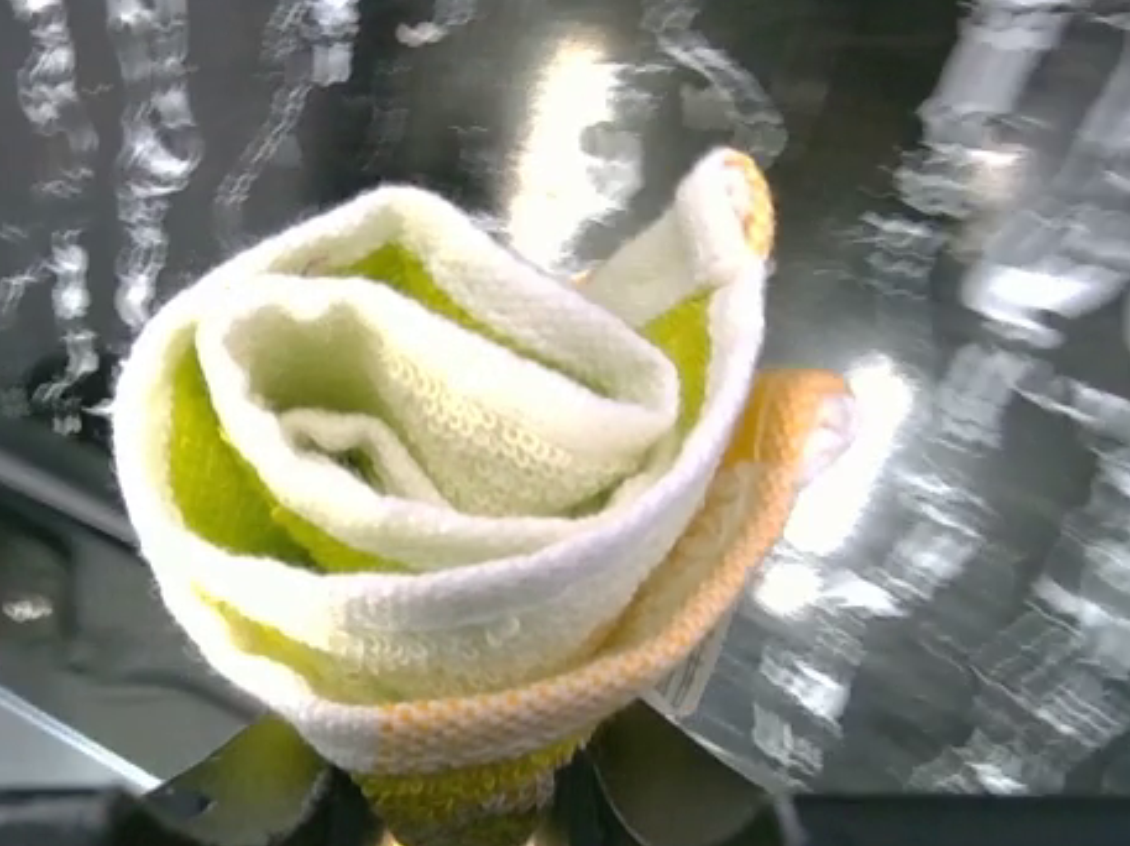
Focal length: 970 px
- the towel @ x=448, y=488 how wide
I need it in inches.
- 2.7 inches, roughly.
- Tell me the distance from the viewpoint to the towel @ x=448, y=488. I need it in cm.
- Somewhere near 8.6 centimetres.
